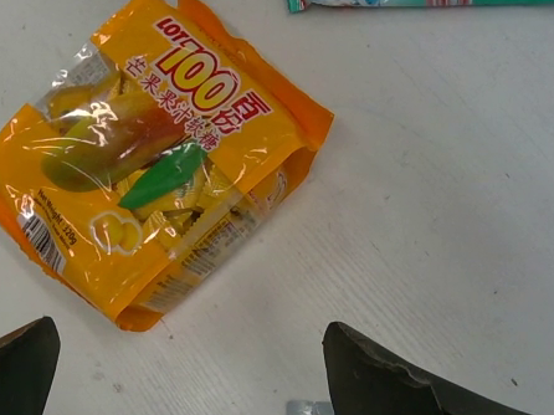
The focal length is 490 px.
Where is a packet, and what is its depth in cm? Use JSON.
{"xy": [162, 147], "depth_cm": 25.9}
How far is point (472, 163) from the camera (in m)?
0.287
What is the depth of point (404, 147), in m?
0.295
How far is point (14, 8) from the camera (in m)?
0.353
